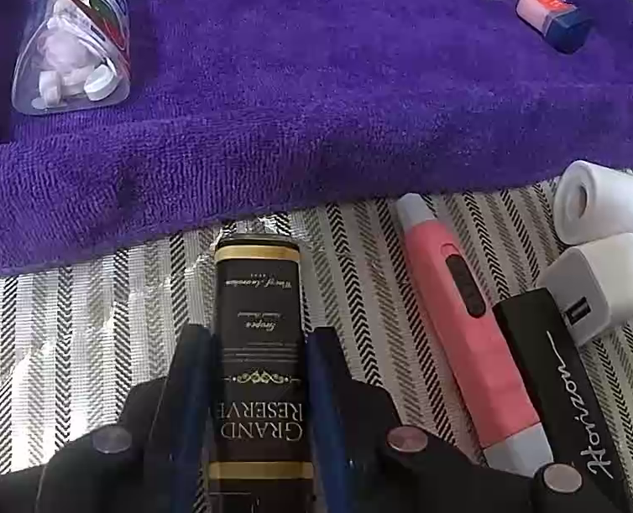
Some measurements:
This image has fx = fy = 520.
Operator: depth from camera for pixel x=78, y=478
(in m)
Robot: That's 0.065 metres.
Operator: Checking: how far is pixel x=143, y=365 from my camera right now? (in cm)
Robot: 12.2 centimetres.
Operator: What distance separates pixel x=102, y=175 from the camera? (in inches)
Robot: It's about 4.4 inches away.
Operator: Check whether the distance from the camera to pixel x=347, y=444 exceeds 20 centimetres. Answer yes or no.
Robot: No
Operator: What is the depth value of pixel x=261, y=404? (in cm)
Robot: Roughly 11.4 centimetres from the viewpoint.
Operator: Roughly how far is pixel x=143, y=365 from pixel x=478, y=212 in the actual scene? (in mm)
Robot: ~113 millimetres
